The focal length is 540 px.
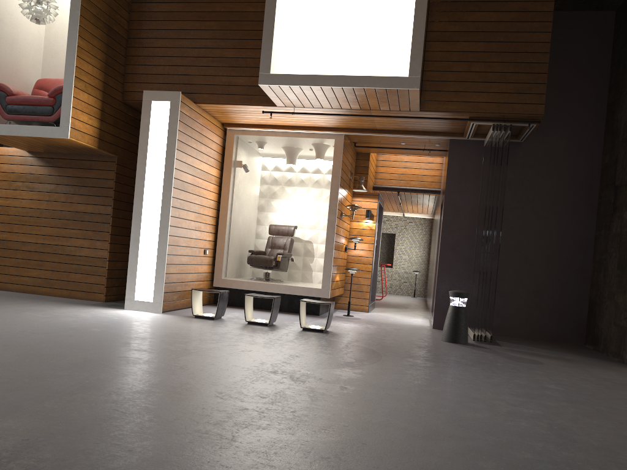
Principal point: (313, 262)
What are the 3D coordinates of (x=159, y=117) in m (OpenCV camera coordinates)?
(-2.15, -2.01, 7.56)

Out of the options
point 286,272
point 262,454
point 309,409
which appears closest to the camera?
point 262,454

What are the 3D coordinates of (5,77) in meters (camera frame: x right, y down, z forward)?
(-4.45, -2.66, 7.82)

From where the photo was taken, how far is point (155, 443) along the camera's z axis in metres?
2.59

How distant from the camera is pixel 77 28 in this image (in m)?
7.06

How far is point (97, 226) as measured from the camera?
8260 mm

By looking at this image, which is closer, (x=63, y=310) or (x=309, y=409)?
(x=309, y=409)

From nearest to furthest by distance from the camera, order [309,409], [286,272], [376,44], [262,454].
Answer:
1. [262,454]
2. [309,409]
3. [376,44]
4. [286,272]

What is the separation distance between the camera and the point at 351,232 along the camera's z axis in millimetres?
10521

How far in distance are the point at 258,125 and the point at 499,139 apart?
12.5 feet

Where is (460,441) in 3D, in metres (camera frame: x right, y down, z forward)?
(0.82, 1.00, 3.03)

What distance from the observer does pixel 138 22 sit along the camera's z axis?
8169 millimetres

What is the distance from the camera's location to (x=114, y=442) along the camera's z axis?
8.36 ft

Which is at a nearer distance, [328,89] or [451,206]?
[328,89]

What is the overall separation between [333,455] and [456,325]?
4.86 meters

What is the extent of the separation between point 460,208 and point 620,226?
7.44 ft

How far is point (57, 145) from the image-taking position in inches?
303

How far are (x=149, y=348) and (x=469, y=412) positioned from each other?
284cm

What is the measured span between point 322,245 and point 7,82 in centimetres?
582

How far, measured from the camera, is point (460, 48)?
725 centimetres

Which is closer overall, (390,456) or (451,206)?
(390,456)

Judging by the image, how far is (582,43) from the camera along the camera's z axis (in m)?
8.27

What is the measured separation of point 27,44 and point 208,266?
431 centimetres
